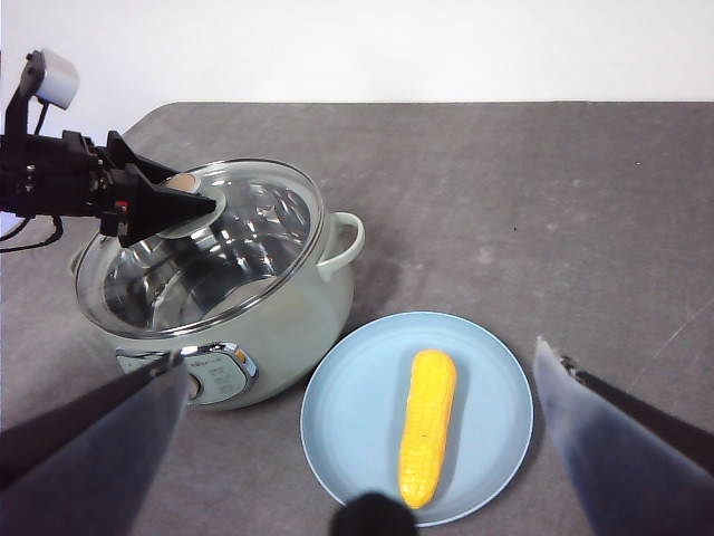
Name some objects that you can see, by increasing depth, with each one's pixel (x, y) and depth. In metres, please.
1. white electric cooking pot: [124, 346], 0.417 m
2. yellow corn cob: [433, 380], 0.428 m
3. light blue plate: [351, 424], 0.454 m

